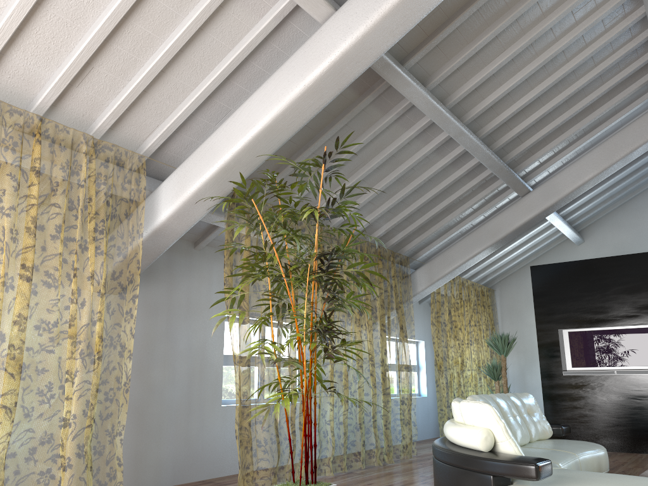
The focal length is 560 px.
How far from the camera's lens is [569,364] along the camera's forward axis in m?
7.86

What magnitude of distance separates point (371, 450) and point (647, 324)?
4.98 m

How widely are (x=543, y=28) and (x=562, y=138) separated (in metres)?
2.15

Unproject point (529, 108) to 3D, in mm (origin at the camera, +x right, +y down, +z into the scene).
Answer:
(2196, -1438, 6002)

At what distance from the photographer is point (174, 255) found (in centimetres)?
548

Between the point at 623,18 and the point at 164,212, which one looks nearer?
the point at 164,212

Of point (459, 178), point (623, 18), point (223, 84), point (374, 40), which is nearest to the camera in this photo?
point (374, 40)

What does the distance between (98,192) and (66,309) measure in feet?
6.61

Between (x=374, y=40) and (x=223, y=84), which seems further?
(x=223, y=84)

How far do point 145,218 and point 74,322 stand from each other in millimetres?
10804

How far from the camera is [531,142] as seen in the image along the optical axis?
257 inches

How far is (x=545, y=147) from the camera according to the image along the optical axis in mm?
6842

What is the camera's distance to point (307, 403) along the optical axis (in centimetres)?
355

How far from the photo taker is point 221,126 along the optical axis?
4074mm

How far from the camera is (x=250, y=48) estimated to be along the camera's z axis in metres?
3.90

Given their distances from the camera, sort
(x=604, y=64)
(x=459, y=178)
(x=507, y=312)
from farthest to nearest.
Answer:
(x=507, y=312) > (x=459, y=178) > (x=604, y=64)

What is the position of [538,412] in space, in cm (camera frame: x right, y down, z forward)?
(195, 154, 509)

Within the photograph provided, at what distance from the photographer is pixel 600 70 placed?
5805 millimetres

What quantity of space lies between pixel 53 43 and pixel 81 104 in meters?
0.51

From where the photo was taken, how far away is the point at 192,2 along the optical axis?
11.6 ft

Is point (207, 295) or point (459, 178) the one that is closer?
point (207, 295)

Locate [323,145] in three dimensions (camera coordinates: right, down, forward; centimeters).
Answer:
(-1, -90, 520)

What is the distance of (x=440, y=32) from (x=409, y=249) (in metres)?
3.67
